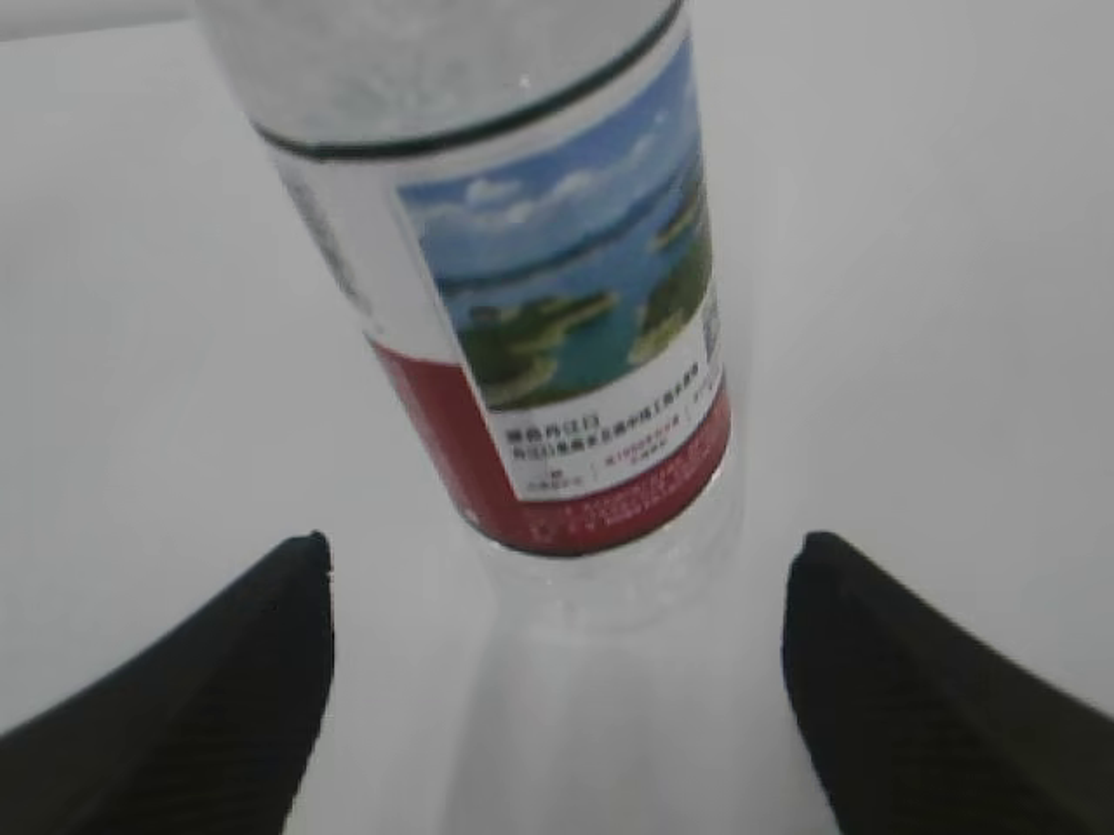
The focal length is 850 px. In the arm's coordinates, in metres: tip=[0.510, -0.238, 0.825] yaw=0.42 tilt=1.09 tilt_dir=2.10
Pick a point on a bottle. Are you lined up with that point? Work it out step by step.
Bottle: pixel (489, 160)
Going straight down, the gripper lands at: (615, 715)
Offset right in the picture: about 0.002 m
Offset up in the picture: about 0.031 m
Picture right, in the arm's axes = (cos(yaw), sin(yaw)) = (cos(0.42), sin(0.42)) = (0.913, 0.408)
Picture up, in the arm's axes = (-sin(yaw), cos(yaw)) = (-0.408, 0.913)
Move = offset right * picture right + offset up * picture up = 0.002 * (0.913, 0.408) + 0.031 * (-0.408, 0.913) = (-0.011, 0.029) m
Target = tip + move = (0.510, -0.238) + (-0.011, 0.029) = (0.499, -0.209) m
Distance to move = sqrt((-0.011)^2 + 0.029^2) = 0.031 m
Lined up (within 0.02 m)? 0.031 >= 0.02, so no
